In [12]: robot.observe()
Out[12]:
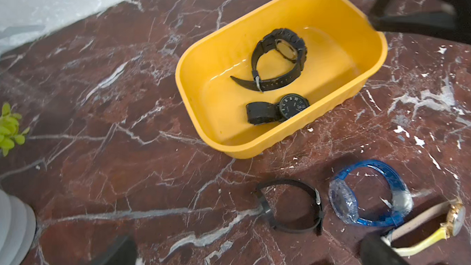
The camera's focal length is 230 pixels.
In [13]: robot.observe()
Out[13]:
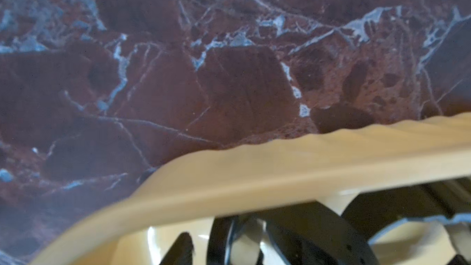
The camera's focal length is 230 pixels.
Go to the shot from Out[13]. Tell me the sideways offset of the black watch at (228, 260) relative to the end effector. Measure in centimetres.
0.8 centimetres left
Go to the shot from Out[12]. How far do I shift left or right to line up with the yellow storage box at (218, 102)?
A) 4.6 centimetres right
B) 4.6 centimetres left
B
